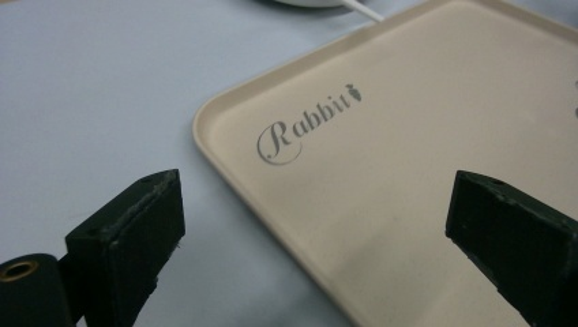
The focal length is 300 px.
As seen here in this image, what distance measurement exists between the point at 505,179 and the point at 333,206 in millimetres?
120

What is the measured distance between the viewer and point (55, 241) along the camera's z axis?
153 millimetres

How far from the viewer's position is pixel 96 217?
6.5 centimetres

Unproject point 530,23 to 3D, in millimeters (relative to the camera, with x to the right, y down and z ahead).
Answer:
(266, -154, 323)

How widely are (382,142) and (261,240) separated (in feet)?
0.357

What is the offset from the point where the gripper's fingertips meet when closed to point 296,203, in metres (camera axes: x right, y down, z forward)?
(-0.005, 0.016, 0.060)

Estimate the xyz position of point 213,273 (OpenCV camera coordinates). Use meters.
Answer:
(-0.038, 0.055, 0.149)

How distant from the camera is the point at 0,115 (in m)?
0.203

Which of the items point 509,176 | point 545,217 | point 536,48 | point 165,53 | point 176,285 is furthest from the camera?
point 536,48

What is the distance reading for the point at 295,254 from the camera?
151mm

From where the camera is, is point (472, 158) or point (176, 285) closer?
point (176, 285)

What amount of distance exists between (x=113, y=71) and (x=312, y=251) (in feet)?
0.698

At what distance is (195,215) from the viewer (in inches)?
6.55

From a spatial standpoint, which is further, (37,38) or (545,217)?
(37,38)

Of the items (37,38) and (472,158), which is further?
(37,38)

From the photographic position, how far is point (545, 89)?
0.259 meters

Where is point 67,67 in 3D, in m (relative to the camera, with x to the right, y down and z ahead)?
(-0.179, -0.078, 0.237)

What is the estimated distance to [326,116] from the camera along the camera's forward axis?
8.63 inches

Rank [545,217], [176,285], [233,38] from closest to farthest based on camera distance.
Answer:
1. [545,217]
2. [176,285]
3. [233,38]

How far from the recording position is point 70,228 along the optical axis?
15.7cm

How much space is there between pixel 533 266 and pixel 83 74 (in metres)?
0.292

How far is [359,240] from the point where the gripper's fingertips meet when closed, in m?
0.066

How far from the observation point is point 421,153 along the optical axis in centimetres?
20.4

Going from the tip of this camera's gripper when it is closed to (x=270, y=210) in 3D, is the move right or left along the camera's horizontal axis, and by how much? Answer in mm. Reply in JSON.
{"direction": "left", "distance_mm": 20}

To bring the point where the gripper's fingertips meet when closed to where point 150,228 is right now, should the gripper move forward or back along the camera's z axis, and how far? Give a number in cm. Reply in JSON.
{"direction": "back", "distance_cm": 4.0}

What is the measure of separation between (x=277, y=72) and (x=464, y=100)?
155mm
